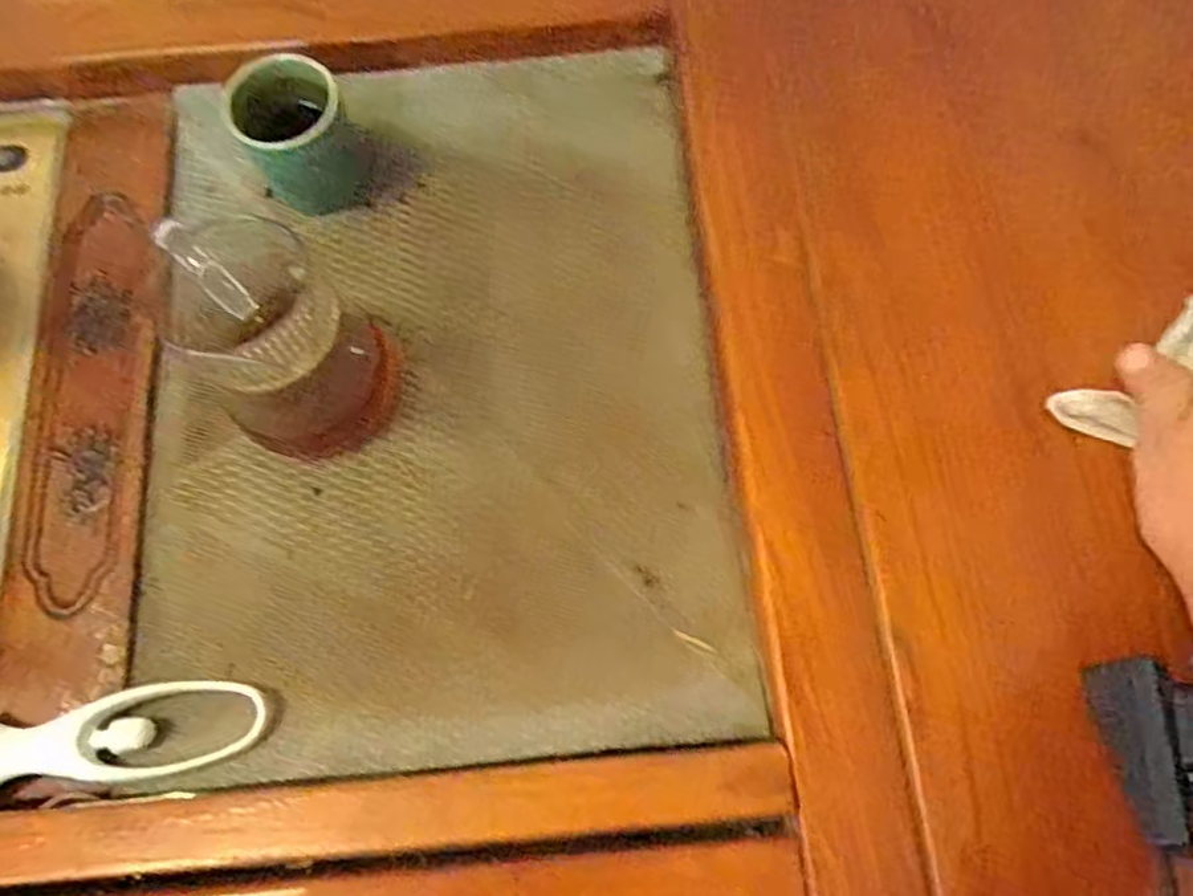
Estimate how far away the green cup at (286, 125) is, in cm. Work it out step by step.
Edge pixels: (263, 56), (325, 214)
True size ~ 9.4 cm
Apparent size = sqrt((325 - 263)**2 + (214 - 56)**2) = 170 px
Focal length ~ 800 px
Depth = focal length * true size / apparent size = 800 * 9.4 / 170 = 44.2 cm
